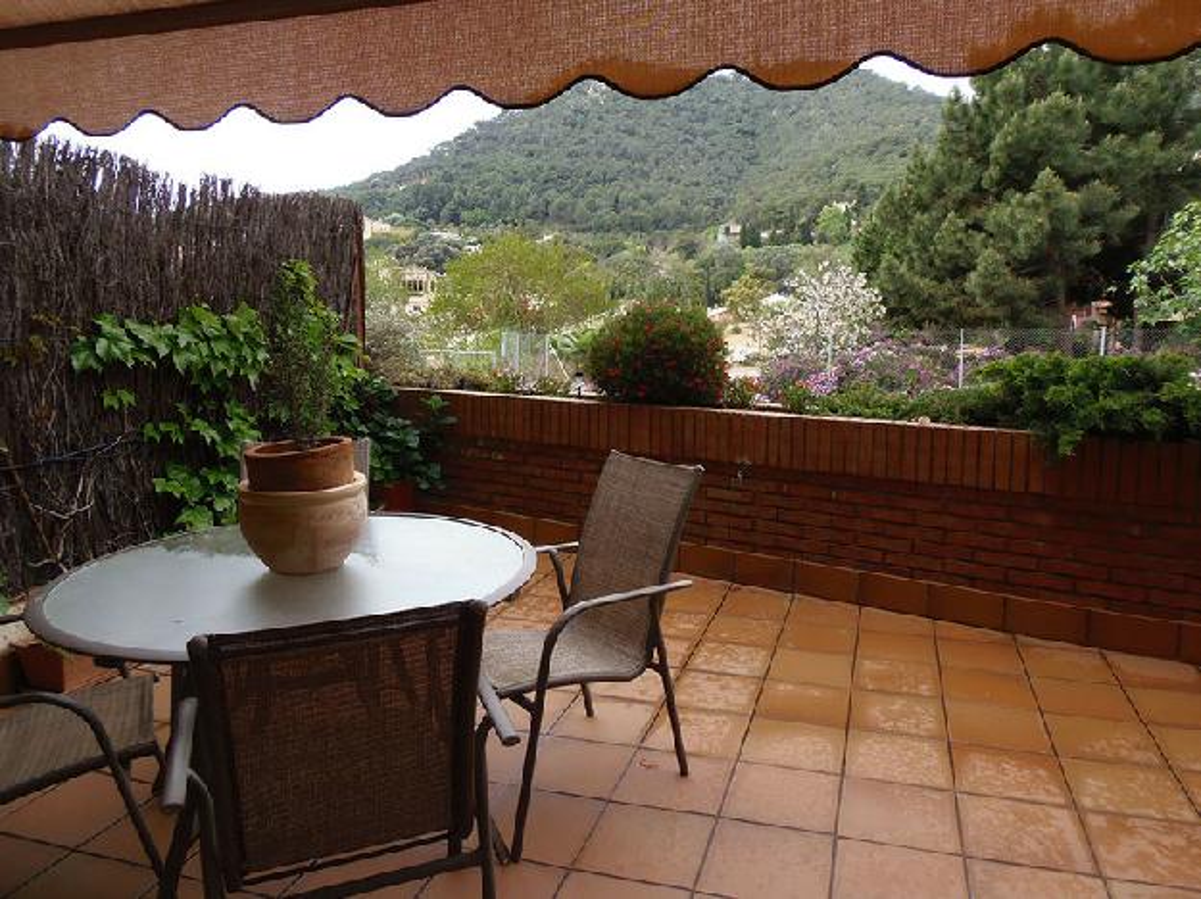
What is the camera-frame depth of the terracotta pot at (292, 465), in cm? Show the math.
Edge pixels: (244, 469), (354, 462)
Actual size parallel to the image plane ≈ 27.5 cm
Size in the image = √((354 − 244)² + (469 − 462)²) = 110 px
Focal length ≈ 930 px
Distance = focal length × actual size ÷ size in the image = 930 × 27.5 ÷ 110 = 232.5 cm
